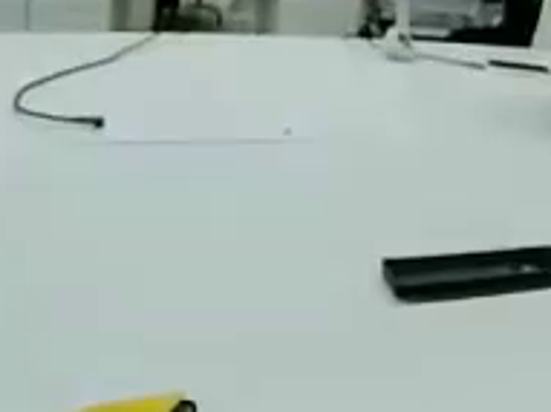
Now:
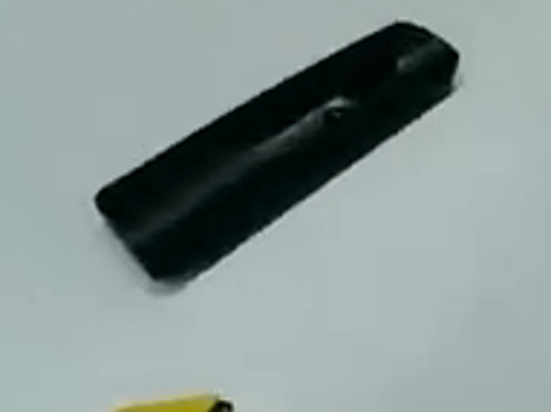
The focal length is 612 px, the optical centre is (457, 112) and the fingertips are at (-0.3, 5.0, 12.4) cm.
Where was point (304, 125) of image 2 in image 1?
[503, 270]
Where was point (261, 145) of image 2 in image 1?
[478, 270]
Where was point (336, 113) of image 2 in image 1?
[522, 272]
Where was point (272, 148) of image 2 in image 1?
[483, 273]
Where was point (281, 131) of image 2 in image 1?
[491, 268]
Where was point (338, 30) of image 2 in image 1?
[543, 245]
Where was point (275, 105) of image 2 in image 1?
[493, 257]
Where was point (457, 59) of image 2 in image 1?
out of view
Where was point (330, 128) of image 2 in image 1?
[516, 275]
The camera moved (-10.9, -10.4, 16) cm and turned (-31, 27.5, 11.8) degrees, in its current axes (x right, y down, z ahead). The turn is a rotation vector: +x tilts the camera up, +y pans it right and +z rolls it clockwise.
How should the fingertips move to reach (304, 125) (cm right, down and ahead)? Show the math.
Match in image 1: (503, 270)
Lens distortion: small
Without the rotation = (503, 270) rotated by (31, -27.5, -11.8) degrees = (186, -55)
Parallax in y = -55 - 125 = -180 px
Pixels from centre = -55 - 112 = -167 px
Depth = (focal length * move down - pixels from centre * move ahead) / parallax = (612 * (-10.4) - (-167) * 16) / (-180) = (-6364.8 - (-2672)) / (-180) = -3692.8 / (-180) = 20.5 cm
Right of the camera ~ -5.3 cm
Down from the camera ~ 0.4 cm
Offset = (right, down, depth) - fingertips = (-5.3, 0.4, 20.5) - (-0.3, 5.0, 12.4) = (-5.0, -4.6, 8.1) cm
Between the fingers? no
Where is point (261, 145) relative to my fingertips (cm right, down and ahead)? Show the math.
Match in image 1: (478, 270)
Lens distortion: small
Without the rotation = (478, 270) rotated by (31, -27.5, -11.8) degrees = (157, -49)
Parallax in y = -49 - 145 = -194 px
Pixels from centre = -49 - 112 = -161 px
Depth = (focal length * move down - pixels from centre * move ahead) / parallax = (612 * (-10.4) - (-161) * 16) / (-194) = (-6364.8 - (-2576)) / (-194) = -3788.8 / (-194) = 19.5 cm
Right of the camera ~ -6.5 cm
Down from the camera ~ 1.1 cm
Offset = (right, down, depth) - fingertips = (-6.5, 1.1, 19.5) - (-0.3, 5.0, 12.4) = (-6.2, -3.9, 7.1) cm
Between the fingers? no
